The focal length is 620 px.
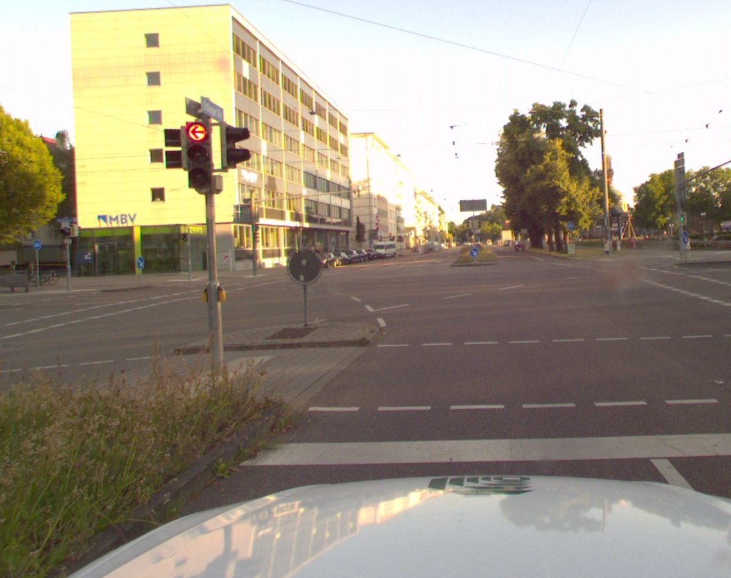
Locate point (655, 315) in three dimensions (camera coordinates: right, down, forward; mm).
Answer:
(5901, 572, 11852)

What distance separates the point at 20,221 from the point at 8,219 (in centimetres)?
768

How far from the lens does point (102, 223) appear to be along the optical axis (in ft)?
191

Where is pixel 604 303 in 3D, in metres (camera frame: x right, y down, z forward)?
(5.84, 0.37, 14.36)

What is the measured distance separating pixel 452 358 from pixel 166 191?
171ft

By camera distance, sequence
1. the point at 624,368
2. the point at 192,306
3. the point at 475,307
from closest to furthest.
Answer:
the point at 624,368, the point at 475,307, the point at 192,306

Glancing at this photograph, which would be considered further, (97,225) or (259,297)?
(97,225)

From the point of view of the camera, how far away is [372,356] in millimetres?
9049

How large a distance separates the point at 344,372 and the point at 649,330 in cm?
560

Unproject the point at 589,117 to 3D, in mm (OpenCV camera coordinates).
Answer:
(24351, -18092, 63001)

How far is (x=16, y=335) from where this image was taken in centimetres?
1603

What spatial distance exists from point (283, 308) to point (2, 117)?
50.4 meters

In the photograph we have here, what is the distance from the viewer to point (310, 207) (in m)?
78.8

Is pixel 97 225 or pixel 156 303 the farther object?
pixel 97 225

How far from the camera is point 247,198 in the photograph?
58907 millimetres

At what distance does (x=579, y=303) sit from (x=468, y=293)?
426 centimetres

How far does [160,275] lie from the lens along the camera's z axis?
5103cm

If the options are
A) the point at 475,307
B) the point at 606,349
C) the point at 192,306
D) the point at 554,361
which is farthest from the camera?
the point at 192,306

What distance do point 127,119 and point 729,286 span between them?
5283 cm

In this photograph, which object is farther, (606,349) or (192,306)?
(192,306)

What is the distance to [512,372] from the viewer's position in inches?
289

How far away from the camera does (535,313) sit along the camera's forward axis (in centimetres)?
1316

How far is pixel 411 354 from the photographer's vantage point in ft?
30.1
